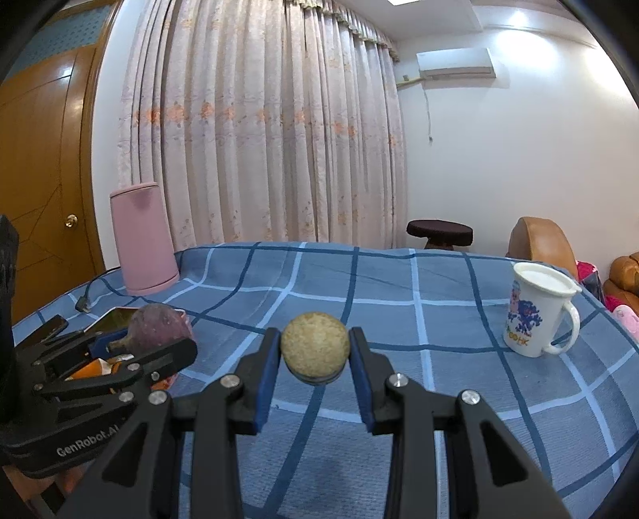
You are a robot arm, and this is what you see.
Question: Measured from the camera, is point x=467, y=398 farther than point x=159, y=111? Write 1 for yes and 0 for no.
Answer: 0

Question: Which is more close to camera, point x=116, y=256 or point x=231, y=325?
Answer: point x=231, y=325

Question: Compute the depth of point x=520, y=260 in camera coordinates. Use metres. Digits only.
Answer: 0.352

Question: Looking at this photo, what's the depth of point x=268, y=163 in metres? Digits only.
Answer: 1.288

